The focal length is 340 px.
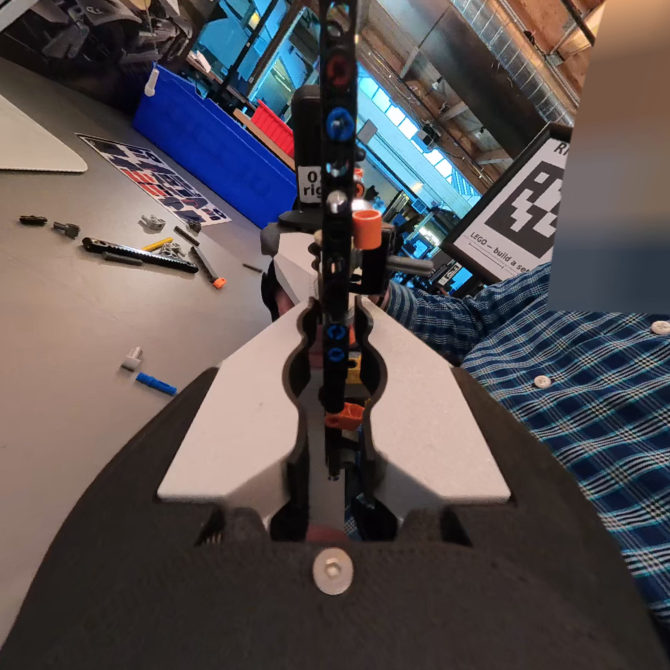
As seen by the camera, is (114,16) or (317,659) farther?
(114,16)

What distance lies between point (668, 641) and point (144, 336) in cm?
32.9

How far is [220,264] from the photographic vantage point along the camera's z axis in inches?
16.10

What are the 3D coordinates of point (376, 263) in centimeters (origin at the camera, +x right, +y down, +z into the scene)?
(1.7, -3.0, 14.0)

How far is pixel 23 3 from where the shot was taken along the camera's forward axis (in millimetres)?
273

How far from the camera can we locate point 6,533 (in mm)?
121

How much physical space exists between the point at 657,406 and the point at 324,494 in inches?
8.52

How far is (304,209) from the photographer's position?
0.929 ft

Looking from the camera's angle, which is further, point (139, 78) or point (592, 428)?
point (139, 78)

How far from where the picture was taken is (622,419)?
0.208 meters

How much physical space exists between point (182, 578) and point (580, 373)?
283 millimetres

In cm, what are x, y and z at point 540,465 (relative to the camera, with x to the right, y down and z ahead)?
(4.1, 2.6, 6.8)

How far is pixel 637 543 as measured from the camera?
0.539ft

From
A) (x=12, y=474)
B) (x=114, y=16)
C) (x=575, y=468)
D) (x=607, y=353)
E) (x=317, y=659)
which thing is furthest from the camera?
(x=114, y=16)

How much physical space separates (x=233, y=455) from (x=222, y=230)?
19.17 inches

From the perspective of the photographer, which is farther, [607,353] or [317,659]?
[607,353]

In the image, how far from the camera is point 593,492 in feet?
0.623

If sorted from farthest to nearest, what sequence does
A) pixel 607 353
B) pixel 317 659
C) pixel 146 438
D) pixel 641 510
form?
1. pixel 607 353
2. pixel 641 510
3. pixel 146 438
4. pixel 317 659

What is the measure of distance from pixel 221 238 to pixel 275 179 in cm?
19.6

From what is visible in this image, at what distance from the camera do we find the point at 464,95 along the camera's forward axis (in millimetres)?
3861

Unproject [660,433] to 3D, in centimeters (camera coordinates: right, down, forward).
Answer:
(18.3, 5.5, 19.1)

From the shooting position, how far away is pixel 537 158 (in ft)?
2.205

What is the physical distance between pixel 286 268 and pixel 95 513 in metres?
0.142
